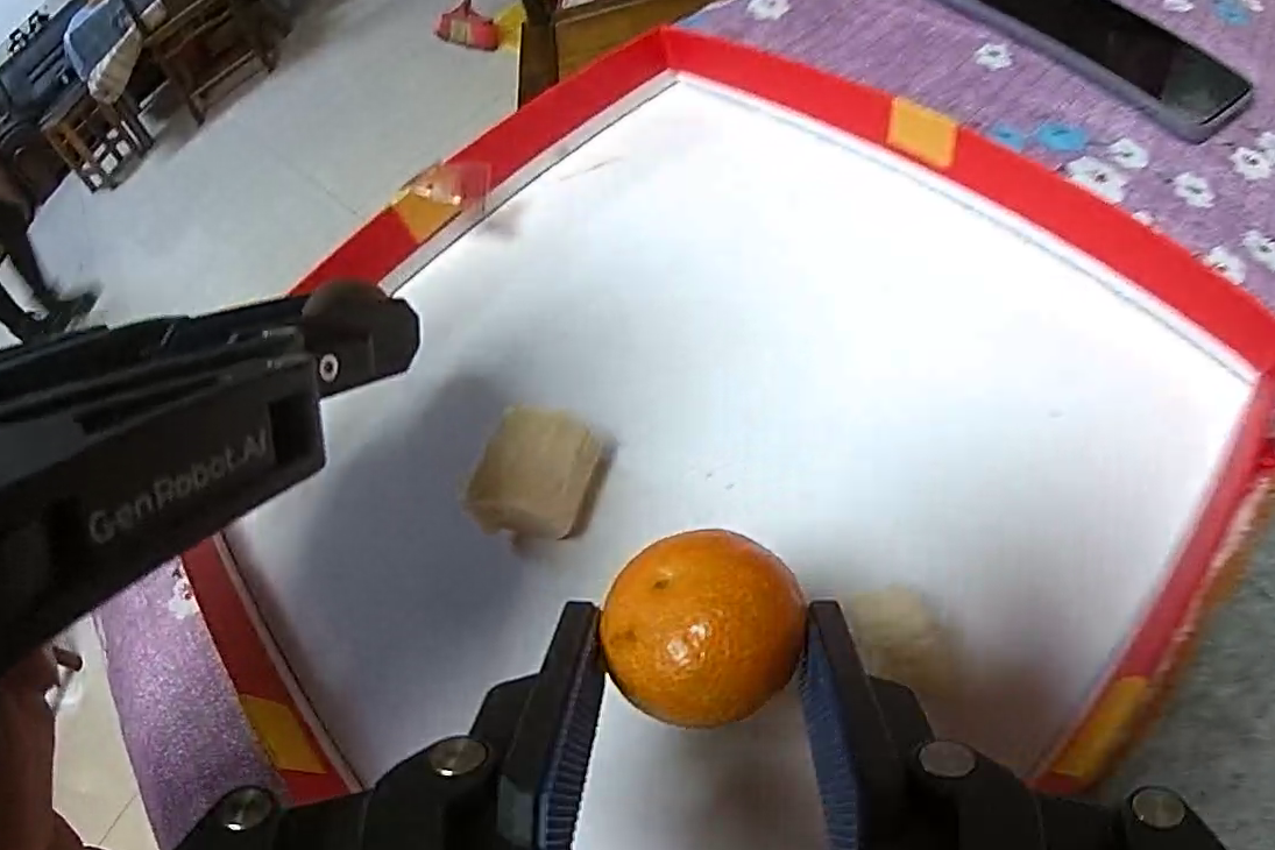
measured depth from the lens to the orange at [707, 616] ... 104 mm
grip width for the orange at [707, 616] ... 33 mm
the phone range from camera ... 243 mm
